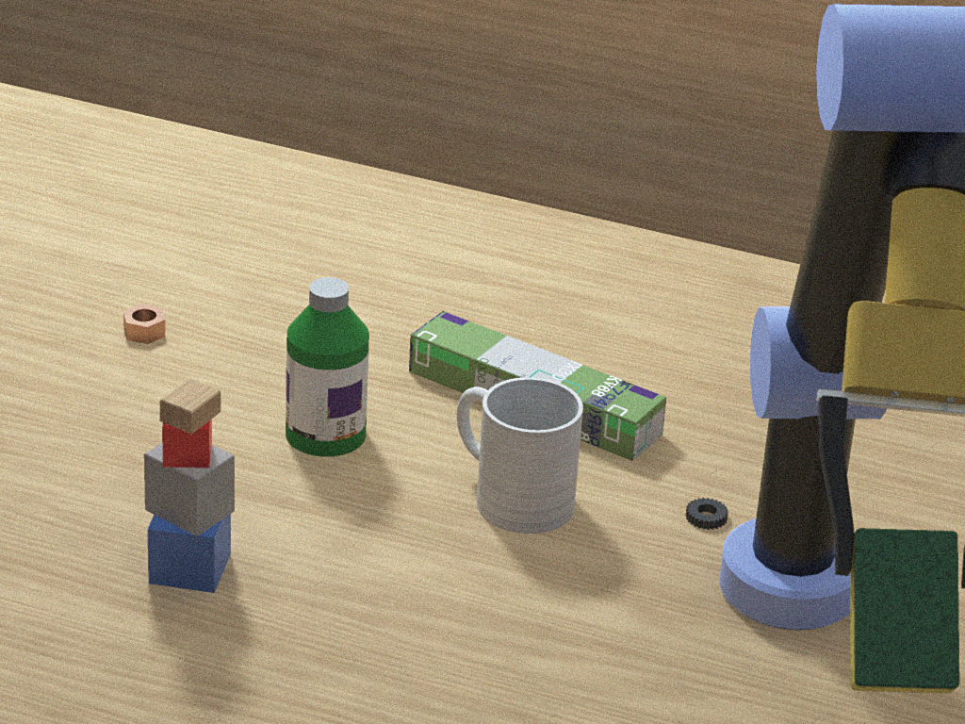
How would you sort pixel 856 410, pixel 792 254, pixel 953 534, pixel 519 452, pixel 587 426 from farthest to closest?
pixel 792 254
pixel 587 426
pixel 519 452
pixel 856 410
pixel 953 534

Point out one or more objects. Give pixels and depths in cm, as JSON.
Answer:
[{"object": "bottle", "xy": [327, 373], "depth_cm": 203.8}, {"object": "nut", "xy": [144, 323], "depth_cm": 219.9}]

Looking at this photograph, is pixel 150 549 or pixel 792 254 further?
pixel 792 254

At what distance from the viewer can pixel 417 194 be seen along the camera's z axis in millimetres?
2444

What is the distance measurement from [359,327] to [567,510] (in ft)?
0.696

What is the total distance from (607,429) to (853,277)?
0.394 metres

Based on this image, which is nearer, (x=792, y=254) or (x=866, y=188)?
(x=866, y=188)

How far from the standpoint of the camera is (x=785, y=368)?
181.7cm

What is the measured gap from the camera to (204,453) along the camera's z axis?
73.96 inches

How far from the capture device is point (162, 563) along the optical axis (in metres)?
1.919

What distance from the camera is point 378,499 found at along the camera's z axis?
2035 millimetres

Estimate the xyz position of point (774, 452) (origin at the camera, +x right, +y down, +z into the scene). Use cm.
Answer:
(20.5, 6.4, 188.2)

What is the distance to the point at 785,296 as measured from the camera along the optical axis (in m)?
2.322

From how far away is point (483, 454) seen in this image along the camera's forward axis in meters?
1.997

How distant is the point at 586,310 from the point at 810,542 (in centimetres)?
44.2

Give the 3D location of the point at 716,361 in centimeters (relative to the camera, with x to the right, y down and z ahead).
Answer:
(19.5, 0.0, 222.6)

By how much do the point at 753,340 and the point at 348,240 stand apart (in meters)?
0.583

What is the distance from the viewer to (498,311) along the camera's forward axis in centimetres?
227.7
